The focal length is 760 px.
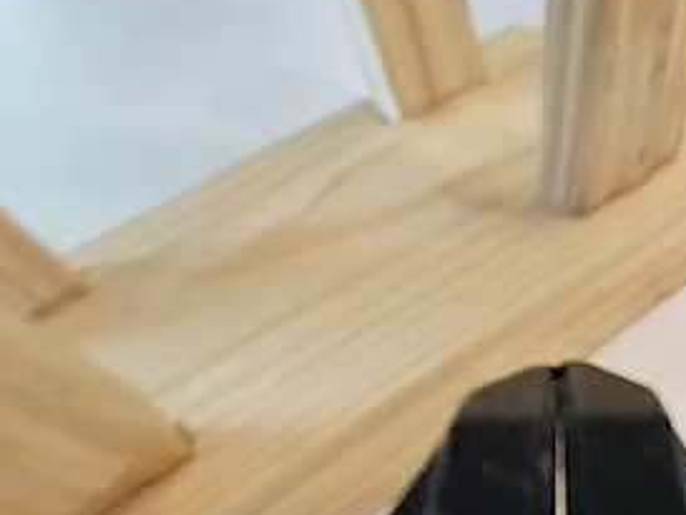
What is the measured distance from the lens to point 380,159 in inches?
10.36

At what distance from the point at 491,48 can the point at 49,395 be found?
21.7 centimetres

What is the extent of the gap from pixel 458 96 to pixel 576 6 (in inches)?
4.36

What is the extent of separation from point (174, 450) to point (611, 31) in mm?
134

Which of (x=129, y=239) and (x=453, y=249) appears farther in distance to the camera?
(x=129, y=239)

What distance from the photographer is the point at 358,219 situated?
0.235m

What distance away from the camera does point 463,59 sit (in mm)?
282

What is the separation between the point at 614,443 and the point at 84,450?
0.122m

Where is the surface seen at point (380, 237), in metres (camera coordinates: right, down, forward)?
(0.011, -0.006, 0.223)

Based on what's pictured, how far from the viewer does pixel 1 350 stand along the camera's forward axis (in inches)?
5.86

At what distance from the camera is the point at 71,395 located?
159 millimetres

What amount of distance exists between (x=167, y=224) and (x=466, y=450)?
216 millimetres

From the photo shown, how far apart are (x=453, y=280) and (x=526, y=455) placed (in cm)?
12.8

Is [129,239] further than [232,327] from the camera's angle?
Yes

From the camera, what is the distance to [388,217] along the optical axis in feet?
0.756

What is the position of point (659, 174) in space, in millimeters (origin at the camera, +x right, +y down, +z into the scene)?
(86, -24, 202)

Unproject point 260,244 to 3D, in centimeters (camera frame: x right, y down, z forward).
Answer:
(-2.3, -0.3, 24.2)

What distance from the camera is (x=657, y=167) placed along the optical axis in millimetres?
202

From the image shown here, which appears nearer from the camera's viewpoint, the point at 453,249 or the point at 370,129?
the point at 453,249

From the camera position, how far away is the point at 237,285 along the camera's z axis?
0.228 meters

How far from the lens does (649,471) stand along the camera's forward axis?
64 millimetres
